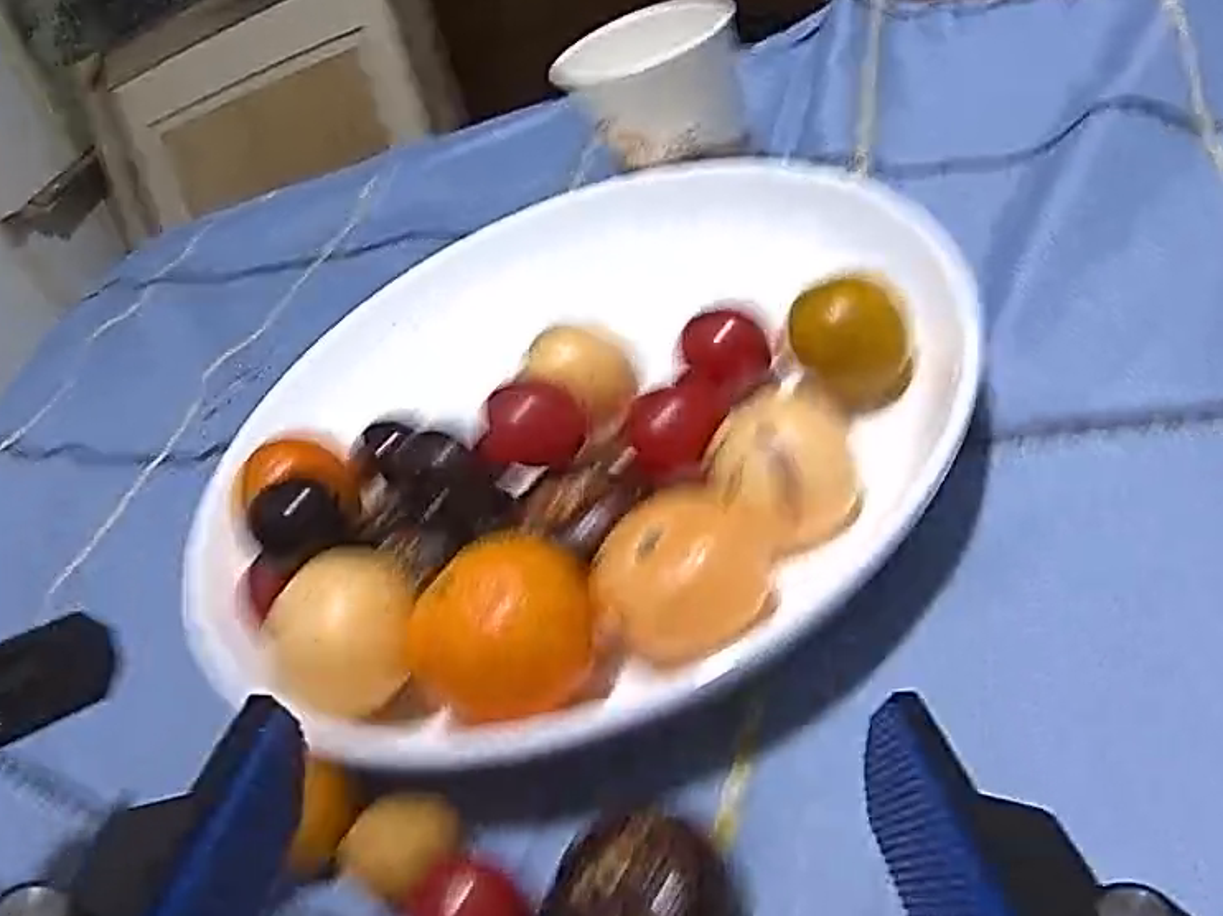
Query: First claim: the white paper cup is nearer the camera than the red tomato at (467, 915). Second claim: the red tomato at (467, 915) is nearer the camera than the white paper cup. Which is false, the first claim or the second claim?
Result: The first claim.
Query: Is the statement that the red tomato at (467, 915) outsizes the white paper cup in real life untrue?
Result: Yes.
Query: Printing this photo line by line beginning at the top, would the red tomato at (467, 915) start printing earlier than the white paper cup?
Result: No.
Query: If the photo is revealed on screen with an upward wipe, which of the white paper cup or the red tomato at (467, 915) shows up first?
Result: The red tomato.
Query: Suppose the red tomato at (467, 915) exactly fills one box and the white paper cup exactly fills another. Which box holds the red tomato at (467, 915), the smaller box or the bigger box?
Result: The smaller box.
